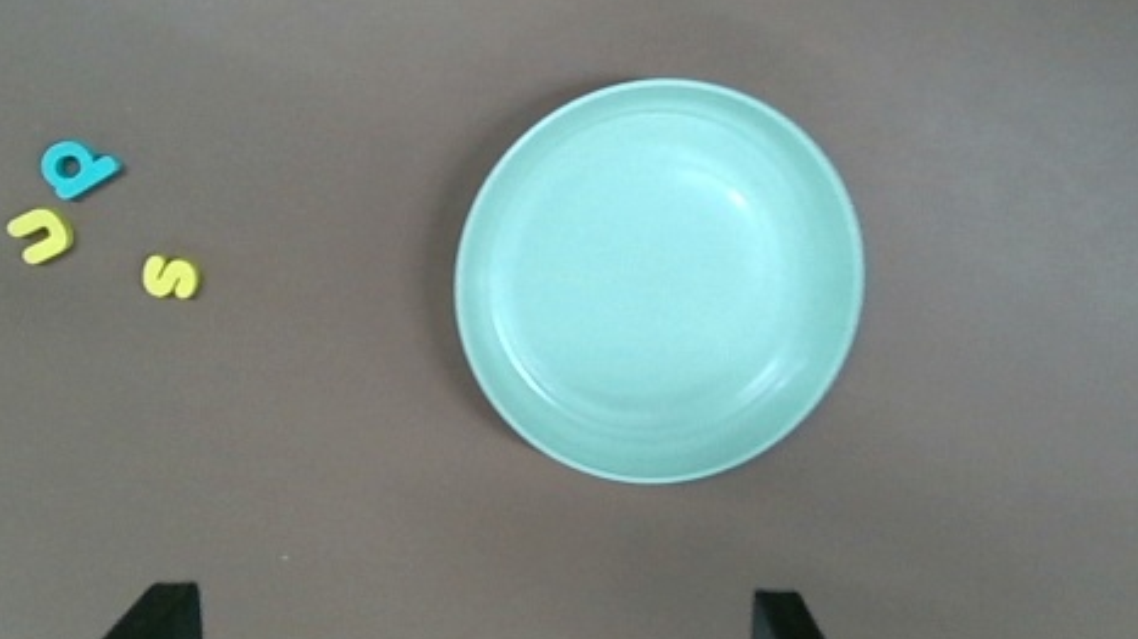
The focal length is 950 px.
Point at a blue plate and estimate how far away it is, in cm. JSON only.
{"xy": [664, 274], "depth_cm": 47.6}
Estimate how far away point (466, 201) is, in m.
0.466
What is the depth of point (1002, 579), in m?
0.519
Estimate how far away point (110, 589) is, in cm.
48.5
